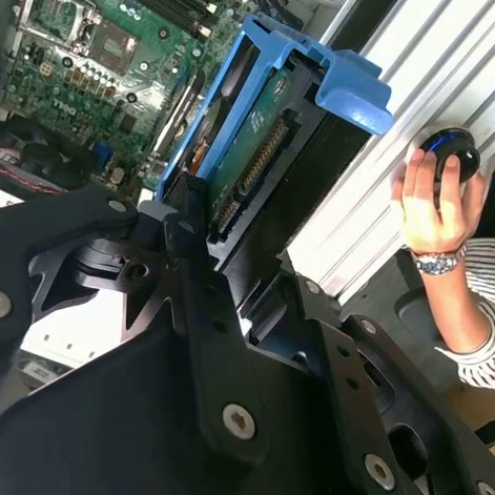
How wide must the gripper open to fit around the small square chip seen at (114,45)? Roughly is fine. 4cm
